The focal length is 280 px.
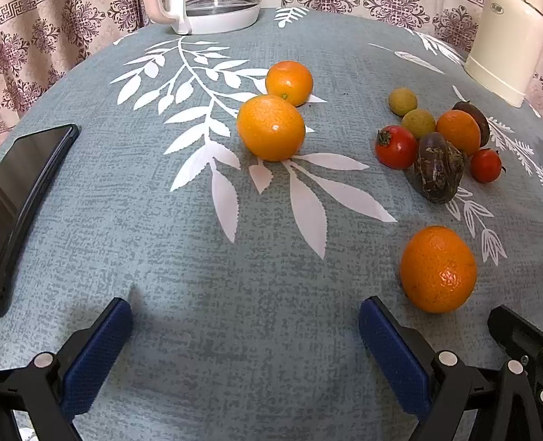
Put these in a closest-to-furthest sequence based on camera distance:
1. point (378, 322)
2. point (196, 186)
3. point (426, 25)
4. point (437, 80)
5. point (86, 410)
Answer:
point (86, 410)
point (378, 322)
point (196, 186)
point (437, 80)
point (426, 25)

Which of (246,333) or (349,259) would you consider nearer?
(246,333)

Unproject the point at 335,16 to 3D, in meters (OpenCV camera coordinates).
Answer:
(0.126, -0.368, 0.400)

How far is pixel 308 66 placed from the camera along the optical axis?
0.25 meters

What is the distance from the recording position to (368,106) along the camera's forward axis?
21.5 cm

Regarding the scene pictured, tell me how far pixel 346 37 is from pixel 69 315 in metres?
0.43

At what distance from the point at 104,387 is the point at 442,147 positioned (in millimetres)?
207

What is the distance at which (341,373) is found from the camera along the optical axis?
0.313 ft

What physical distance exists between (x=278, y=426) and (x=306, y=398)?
0.050ft

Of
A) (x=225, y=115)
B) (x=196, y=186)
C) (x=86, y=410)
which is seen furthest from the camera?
(x=225, y=115)

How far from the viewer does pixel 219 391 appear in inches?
3.47

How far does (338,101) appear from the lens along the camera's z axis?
21.5 cm

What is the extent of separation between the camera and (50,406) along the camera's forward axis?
3.8 cm

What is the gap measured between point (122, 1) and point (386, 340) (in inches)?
26.90

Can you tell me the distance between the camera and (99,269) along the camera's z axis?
0.370 feet

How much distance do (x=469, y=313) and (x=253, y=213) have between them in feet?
0.41

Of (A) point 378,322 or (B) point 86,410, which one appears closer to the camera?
(B) point 86,410

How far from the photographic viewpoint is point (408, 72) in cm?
26.8

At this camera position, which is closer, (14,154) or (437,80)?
(14,154)

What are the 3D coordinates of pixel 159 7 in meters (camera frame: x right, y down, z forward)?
(-0.139, -0.283, 0.266)

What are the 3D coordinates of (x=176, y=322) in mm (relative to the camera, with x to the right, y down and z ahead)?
(-38, 42, 104)

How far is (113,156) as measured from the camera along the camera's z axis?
0.531 ft

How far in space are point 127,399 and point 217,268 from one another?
0.07 metres
